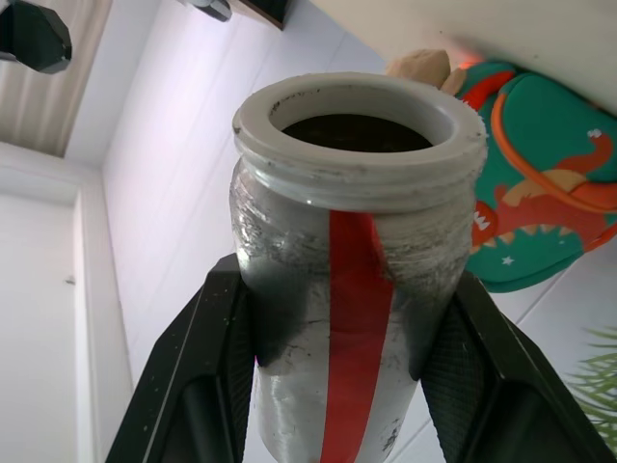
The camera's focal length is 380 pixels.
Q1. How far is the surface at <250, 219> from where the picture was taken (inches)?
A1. 2.5 inches

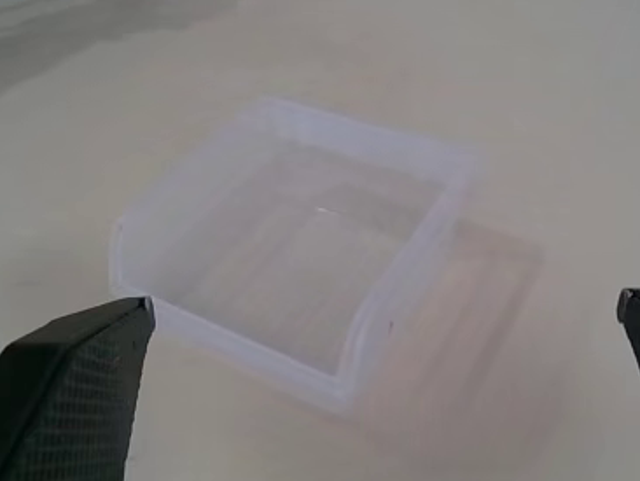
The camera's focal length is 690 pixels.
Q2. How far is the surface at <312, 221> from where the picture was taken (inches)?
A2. 11.8 inches

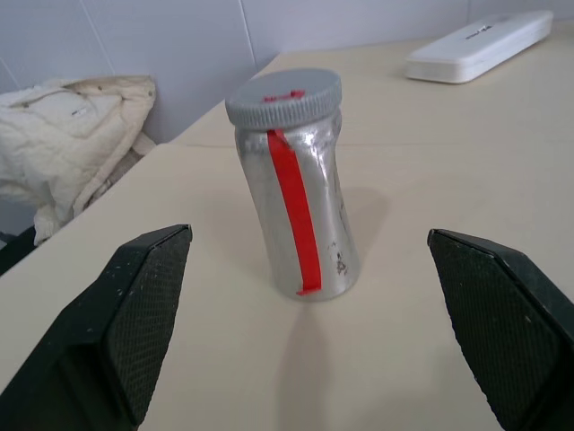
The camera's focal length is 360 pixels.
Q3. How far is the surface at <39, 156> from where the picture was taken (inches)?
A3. 27.6 inches

